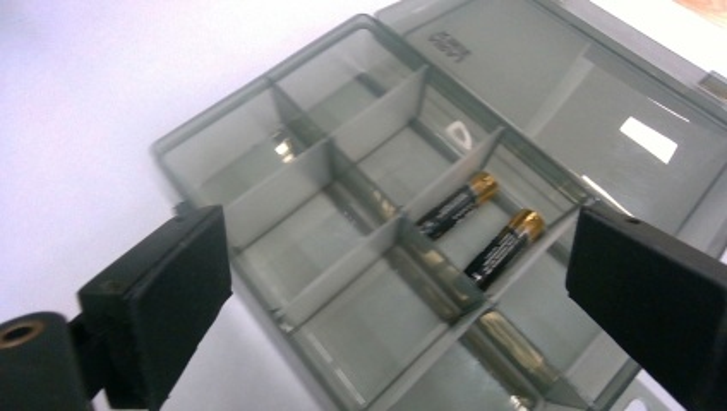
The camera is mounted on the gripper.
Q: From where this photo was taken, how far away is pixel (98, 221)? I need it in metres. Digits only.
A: 0.196
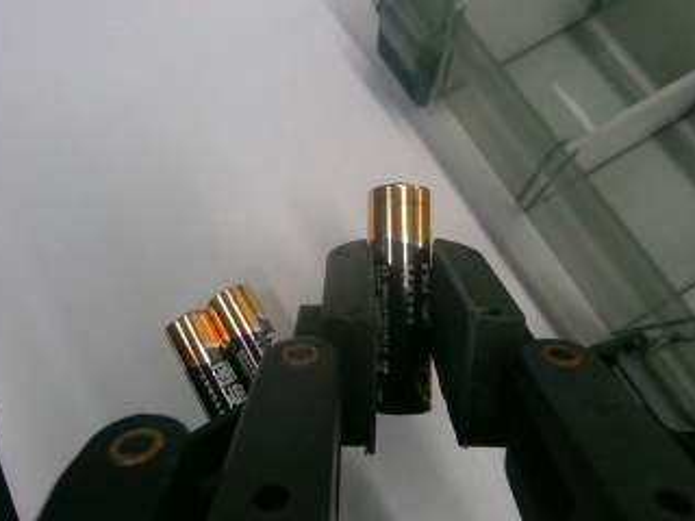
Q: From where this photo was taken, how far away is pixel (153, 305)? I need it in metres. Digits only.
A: 0.151
